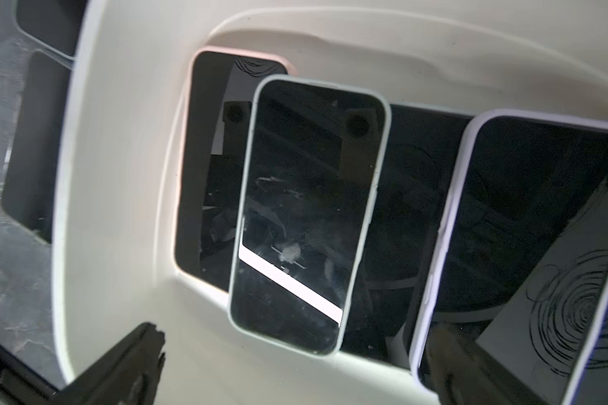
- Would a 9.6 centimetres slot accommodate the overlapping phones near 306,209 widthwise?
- yes
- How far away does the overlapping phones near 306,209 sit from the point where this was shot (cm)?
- 15.5 centimetres
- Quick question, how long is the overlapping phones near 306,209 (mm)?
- 146 millimetres
